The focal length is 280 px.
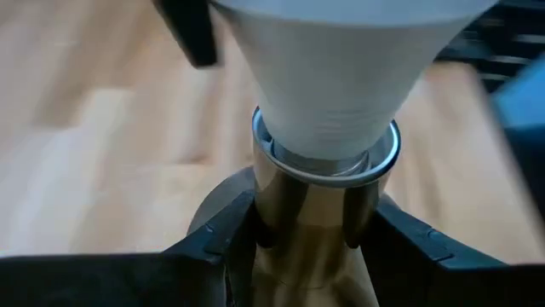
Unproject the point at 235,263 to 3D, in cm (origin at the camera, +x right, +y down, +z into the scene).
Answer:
(-1.0, 2.8, 7.1)

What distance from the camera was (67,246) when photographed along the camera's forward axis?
0.208 meters

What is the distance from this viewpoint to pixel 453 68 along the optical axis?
365mm

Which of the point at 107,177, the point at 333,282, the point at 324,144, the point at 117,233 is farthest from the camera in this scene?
the point at 107,177

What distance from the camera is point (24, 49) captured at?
0.971 feet

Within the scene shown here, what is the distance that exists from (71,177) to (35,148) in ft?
0.154

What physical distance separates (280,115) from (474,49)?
449 mm

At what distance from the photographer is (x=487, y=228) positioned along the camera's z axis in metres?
0.257

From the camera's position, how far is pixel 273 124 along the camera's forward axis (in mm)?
64

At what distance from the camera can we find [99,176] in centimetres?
23.7

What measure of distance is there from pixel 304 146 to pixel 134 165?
22.7 centimetres

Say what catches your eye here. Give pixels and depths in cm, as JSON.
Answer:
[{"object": "socket", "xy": [323, 153], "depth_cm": 6.3}]

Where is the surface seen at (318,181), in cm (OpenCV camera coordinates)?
(1.0, 0.6, 6.5)

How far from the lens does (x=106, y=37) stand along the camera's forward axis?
0.318 metres

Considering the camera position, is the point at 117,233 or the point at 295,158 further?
the point at 117,233

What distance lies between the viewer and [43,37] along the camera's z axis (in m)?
0.307

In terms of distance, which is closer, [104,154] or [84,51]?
[104,154]

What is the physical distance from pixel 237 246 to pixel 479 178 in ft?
1.011
